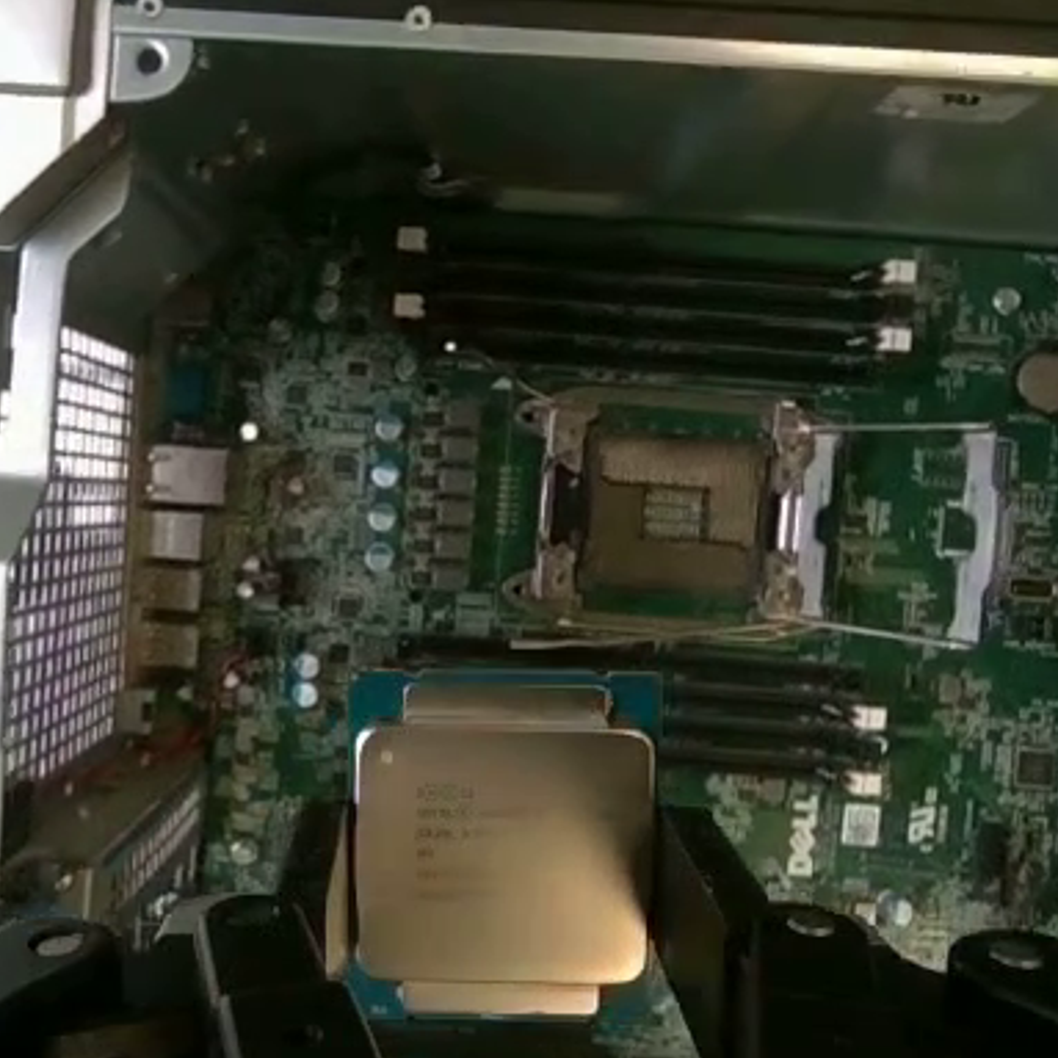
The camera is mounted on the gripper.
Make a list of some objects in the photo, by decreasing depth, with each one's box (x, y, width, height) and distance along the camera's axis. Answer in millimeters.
silver CPU socket: [508, 387, 265, 240]; 349 mm
blue plastic part: [166, 362, 44, 63]; 348 mm
black RAM slot: [666, 671, 196, 39]; 348 mm
black RAM slot: [663, 704, 202, 45]; 347 mm
black RAM slot: [657, 740, 205, 42]; 347 mm
black RAM slot: [425, 296, 451, 58]; 347 mm
black RAM slot: [456, 329, 417, 58]; 346 mm
black RAM slot: [398, 635, 467, 69]; 346 mm
black RAM slot: [398, 262, 505, 58]; 345 mm
black RAM slot: [417, 229, 464, 64]; 345 mm

